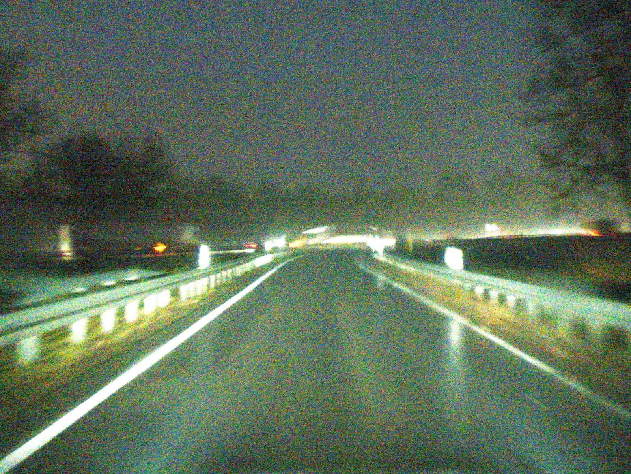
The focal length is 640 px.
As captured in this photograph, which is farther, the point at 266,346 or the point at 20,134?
the point at 20,134

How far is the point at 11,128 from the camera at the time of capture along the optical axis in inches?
606

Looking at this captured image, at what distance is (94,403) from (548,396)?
4.51 m

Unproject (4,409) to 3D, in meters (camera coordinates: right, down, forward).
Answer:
(-2.93, 1.54, 6.09)

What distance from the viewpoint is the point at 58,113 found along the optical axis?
17.2 m

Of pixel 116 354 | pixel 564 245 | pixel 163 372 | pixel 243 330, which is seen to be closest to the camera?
pixel 163 372

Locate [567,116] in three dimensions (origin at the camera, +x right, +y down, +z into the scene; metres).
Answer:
(6.18, -2.80, 15.41)

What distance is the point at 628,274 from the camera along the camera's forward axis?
459 inches

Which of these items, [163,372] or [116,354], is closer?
[163,372]

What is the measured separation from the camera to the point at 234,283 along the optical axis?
74.8 feet

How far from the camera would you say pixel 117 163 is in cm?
2627

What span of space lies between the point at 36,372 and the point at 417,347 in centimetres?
523

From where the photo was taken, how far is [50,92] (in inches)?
734

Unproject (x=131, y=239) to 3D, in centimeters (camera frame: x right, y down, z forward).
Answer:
(-2149, 27, 7509)

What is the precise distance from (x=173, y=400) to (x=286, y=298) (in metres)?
11.5

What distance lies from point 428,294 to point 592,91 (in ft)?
24.7

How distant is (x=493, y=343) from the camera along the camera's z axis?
11054mm

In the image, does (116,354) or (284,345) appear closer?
(116,354)

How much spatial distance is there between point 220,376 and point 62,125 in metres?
11.8

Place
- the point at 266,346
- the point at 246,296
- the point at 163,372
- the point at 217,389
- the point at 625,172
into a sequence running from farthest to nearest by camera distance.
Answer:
the point at 246,296, the point at 625,172, the point at 266,346, the point at 163,372, the point at 217,389

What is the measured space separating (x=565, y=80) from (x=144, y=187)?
17854mm

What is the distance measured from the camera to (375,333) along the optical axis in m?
10.9

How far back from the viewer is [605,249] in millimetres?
13036
